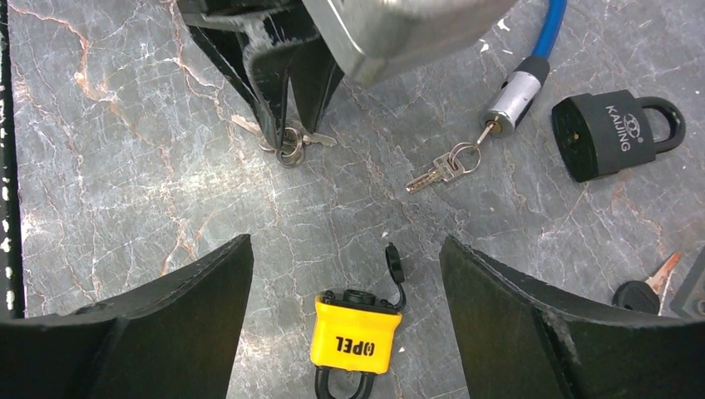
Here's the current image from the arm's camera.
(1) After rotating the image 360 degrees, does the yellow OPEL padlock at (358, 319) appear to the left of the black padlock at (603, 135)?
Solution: yes
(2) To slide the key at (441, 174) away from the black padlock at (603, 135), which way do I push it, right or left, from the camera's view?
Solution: left
